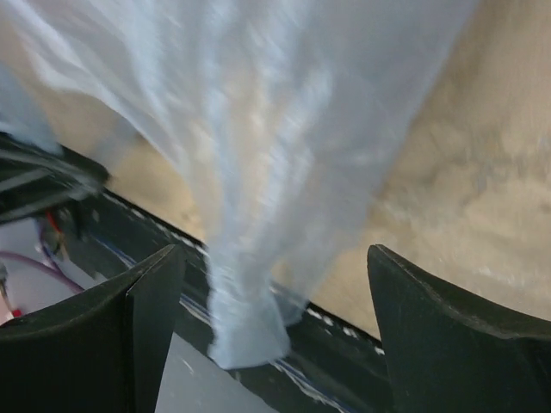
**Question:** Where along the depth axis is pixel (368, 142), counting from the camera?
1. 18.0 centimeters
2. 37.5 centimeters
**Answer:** 1.

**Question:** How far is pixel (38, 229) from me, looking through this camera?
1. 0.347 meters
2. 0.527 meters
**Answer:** 2.

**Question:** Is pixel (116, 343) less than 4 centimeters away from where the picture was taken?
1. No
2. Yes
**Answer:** 1.

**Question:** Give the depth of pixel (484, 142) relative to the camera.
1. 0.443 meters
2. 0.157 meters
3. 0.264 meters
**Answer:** 2.

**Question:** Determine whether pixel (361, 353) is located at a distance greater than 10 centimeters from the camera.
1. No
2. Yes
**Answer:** 2.

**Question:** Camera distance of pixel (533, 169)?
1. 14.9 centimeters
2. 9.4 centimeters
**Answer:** 1.

